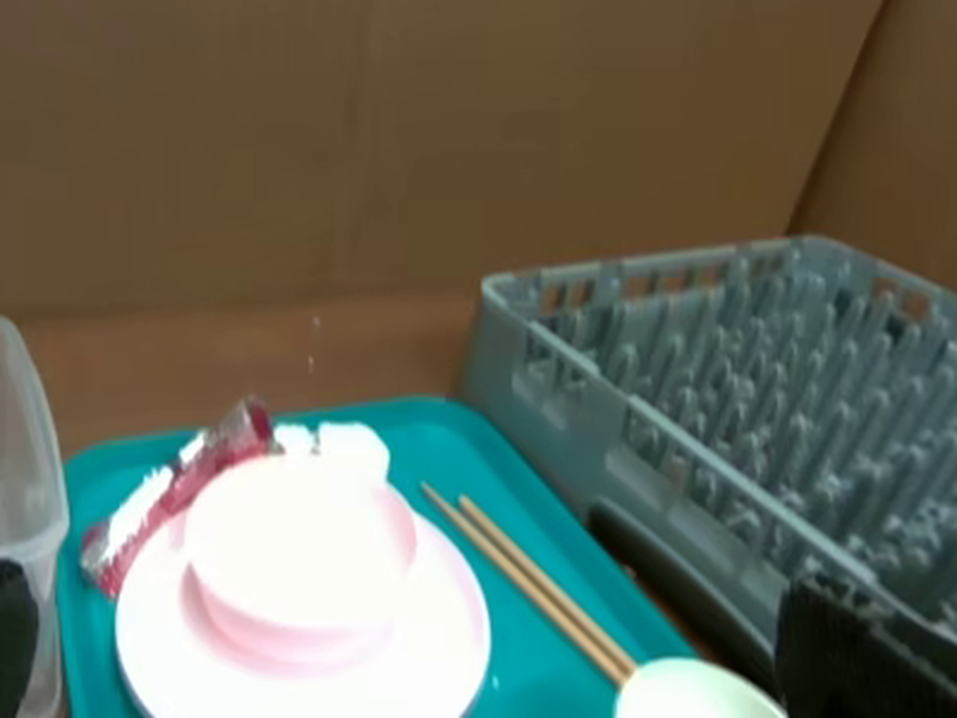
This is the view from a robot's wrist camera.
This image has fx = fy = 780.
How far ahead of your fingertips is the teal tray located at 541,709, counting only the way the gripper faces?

19.4 centimeters

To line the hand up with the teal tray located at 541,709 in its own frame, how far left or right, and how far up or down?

6.7 centimeters right, then 27.1 centimeters down

